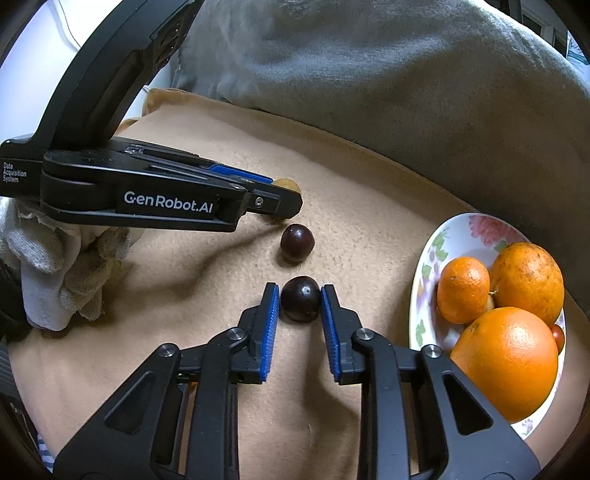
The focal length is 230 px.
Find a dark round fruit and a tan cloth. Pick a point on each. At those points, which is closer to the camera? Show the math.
Dark round fruit: at (299, 295), depth ~ 11.4 cm
Tan cloth: at (371, 215), depth ~ 16.8 cm
Comparison: 11.4 < 16.8
Closer: dark round fruit
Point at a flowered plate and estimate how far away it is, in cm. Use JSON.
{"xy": [478, 235], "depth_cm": 13.4}
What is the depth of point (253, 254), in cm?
14.8
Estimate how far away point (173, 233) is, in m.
0.157
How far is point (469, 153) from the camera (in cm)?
12.6
